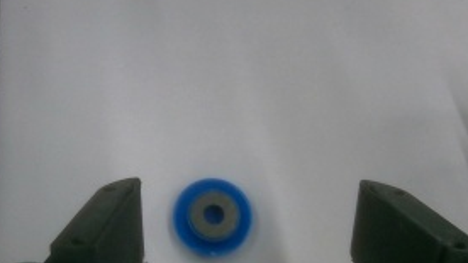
How wide is the blue disc seen at (x=211, y=212), so I know how far to open the claw, in cm? Just the number.
=> 3
Compute the depth of the blue disc seen at (x=211, y=212) in camera coordinates. Use cm. Just the number.
=> 14
